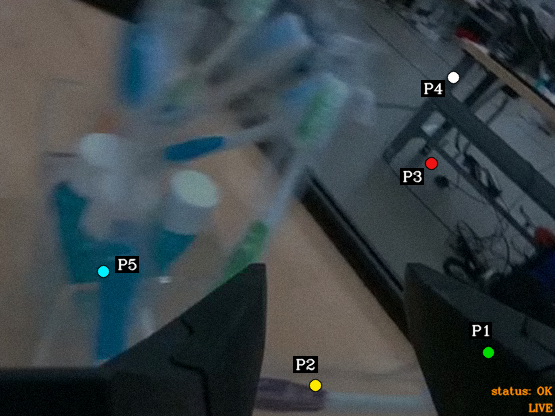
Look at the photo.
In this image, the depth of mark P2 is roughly 27.0cm.
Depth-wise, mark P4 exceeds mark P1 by 234.8cm.
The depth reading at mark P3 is 304.9cm.
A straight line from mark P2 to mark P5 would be 17.1cm long.
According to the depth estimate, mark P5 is 15.0cm from the camera.
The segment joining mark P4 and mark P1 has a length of 265.1cm.
